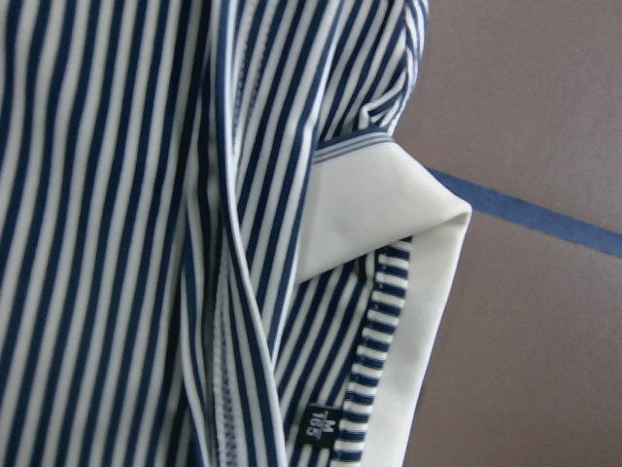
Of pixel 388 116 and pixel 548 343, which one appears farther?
pixel 548 343

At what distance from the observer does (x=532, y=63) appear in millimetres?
180

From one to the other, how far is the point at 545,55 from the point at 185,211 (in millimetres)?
155

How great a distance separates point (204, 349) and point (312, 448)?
52mm

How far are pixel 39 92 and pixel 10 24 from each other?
0.061 ft

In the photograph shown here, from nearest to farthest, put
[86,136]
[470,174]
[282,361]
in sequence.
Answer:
[86,136] → [282,361] → [470,174]

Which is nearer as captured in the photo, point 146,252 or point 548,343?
point 146,252

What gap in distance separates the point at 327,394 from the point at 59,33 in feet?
0.452

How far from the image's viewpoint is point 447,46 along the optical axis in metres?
0.168

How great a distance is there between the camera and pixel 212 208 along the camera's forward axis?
13.9cm

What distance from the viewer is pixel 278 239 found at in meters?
0.143

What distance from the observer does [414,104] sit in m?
0.165

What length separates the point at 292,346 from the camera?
153 millimetres

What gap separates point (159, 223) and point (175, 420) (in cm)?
6.2

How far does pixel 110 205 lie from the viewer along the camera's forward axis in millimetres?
133

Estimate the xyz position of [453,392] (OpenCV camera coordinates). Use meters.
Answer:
(0.055, 0.062, 0.175)

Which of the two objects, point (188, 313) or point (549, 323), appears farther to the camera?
point (549, 323)

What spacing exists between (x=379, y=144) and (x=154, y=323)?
0.091 m

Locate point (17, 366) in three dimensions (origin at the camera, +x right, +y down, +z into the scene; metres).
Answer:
(-0.084, 0.038, 0.128)

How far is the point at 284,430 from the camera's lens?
0.501 feet

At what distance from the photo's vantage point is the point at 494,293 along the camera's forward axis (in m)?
0.178

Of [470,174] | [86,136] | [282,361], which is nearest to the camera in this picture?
[86,136]

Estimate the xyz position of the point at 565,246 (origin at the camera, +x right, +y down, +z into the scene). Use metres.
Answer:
(0.105, 0.006, 0.187)
